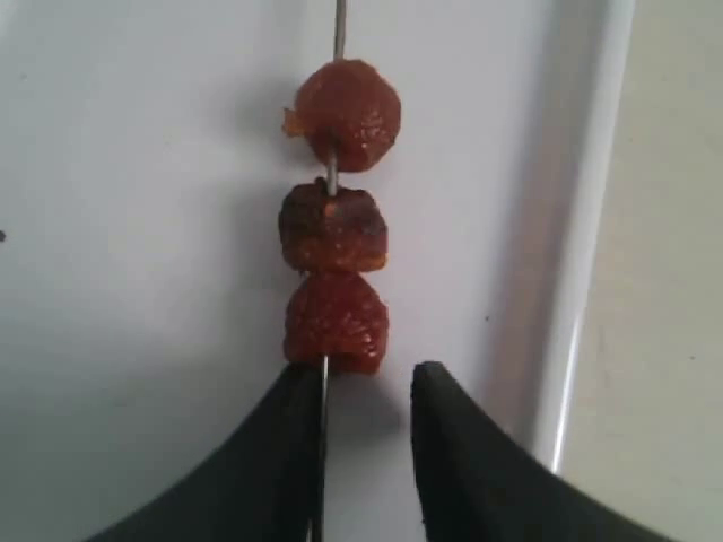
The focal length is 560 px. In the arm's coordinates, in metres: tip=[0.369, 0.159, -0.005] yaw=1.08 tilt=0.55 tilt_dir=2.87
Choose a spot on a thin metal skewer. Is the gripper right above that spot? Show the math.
Thin metal skewer: at (322, 437)
Going straight down, the gripper lands at: (371, 401)
Error right in the image ≈ -0.009 m
Error up in the image ≈ -0.006 m
Image right, in the arm's axes = (cos(yaw), sin(yaw)) = (cos(1.08), sin(1.08)) = (0.471, 0.882)
Image up, in the arm's axes = (-sin(yaw), cos(yaw)) = (-0.882, 0.471)
Move = error right × image right + error up × image up = -0.009 × (0.471, 0.882) + (-0.006) × (-0.882, 0.471) = (0.001, -0.011) m
New position = tip + move = (0.369, 0.159) + (0.001, -0.011) = (0.370, 0.148) m
Length of the move = √(0.001² + (-0.011)²) = 0.011 m
Lined up (within 0.02 m)? 0.011 < 0.02, so yes
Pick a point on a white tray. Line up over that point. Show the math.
White tray: at (149, 166)
Going straight down, the gripper lands at: (371, 401)
Error right in the image ≈ -0.062 m
Error up in the image ≈ 0.060 m
Image right, in the arm's axes = (cos(yaw), sin(yaw)) = (cos(1.08), sin(1.08)) = (0.471, 0.882)
Image up, in the arm's axes = (-sin(yaw), cos(yaw)) = (-0.882, 0.471)
Move = error right × image right + error up × image up = -0.062 × (0.471, 0.882) + 0.060 × (-0.882, 0.471) = (-0.082, -0.026) m
New position = tip + move = (0.369, 0.159) + (-0.082, -0.026) = (0.287, 0.133) m
Length of the move = √((-0.082)² + (-0.026)²) = 0.086 m
Lined up to begin with (within 0.02 m)? 0.086 ≥ 0.02, so no
